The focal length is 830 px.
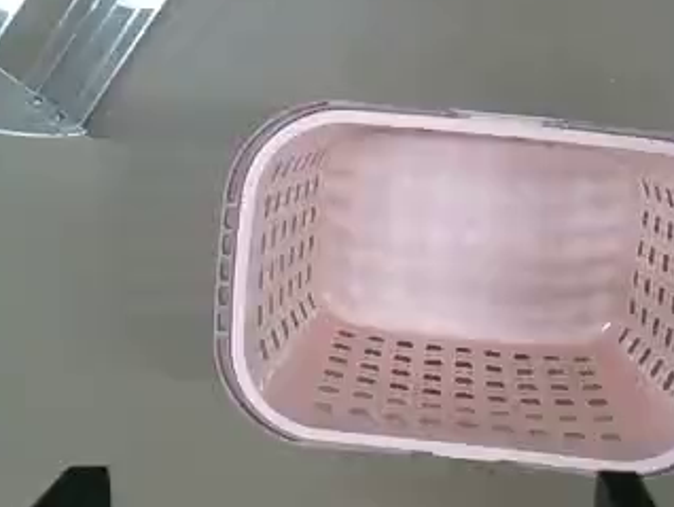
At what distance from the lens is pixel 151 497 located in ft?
2.296

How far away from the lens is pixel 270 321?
0.529m

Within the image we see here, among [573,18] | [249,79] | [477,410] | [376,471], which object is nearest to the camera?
[477,410]

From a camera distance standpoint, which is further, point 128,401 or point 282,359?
point 128,401

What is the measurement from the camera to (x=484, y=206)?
61.3cm

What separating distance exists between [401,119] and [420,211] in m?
0.180

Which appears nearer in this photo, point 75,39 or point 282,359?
point 282,359

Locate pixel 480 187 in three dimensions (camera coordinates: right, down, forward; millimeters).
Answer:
(107, -50, 610)

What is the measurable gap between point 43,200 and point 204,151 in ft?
0.442

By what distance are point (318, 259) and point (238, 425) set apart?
157 mm

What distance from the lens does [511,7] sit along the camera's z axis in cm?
58.6

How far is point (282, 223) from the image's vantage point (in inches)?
21.00

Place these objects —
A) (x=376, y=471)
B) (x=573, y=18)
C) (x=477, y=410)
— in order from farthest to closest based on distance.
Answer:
(x=376, y=471) > (x=573, y=18) > (x=477, y=410)

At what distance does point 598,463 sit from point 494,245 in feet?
0.653

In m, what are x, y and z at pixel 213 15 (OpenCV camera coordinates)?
(-0.092, -0.178, 0.614)

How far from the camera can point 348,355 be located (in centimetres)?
59.3

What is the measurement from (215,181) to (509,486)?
33.7 cm

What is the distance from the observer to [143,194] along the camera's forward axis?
2.129ft

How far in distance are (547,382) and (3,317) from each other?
1.414 ft

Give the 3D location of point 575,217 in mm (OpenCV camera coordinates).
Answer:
(179, -27, 605)

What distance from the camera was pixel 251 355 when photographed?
1.601ft

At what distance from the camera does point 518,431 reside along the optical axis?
499mm

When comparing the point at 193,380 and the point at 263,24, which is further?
the point at 193,380
